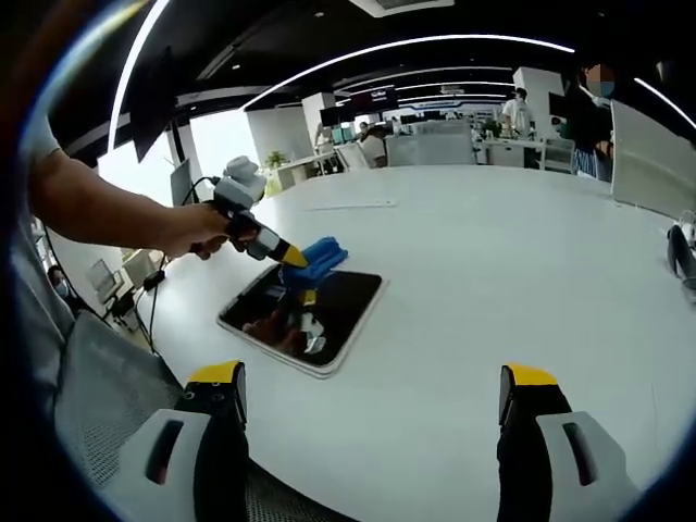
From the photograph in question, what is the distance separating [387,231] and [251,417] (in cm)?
36.7

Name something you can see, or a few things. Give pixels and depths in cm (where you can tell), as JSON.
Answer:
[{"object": "flat dark rectangular mirror", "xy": [303, 312]}, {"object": "broad white table", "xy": [523, 271], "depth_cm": 26.0}]

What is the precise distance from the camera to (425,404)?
0.16m

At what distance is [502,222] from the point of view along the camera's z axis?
38.1cm

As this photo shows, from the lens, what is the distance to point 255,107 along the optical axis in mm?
3960

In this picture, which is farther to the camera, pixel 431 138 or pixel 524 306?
pixel 431 138

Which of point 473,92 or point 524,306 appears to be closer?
point 524,306

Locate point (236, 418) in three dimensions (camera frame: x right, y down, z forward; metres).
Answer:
(-0.046, 0.058, 0.064)

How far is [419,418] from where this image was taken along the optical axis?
148mm

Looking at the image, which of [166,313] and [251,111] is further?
[251,111]

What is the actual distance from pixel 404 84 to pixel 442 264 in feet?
19.96

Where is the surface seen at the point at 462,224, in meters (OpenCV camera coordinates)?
(0.200, -0.077, 0.400)

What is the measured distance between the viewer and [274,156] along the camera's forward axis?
4220mm

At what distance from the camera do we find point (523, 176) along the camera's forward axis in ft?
2.16

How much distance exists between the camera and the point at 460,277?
278 millimetres

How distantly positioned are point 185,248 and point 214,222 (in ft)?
0.18

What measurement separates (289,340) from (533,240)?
408mm

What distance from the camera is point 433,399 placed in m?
0.16
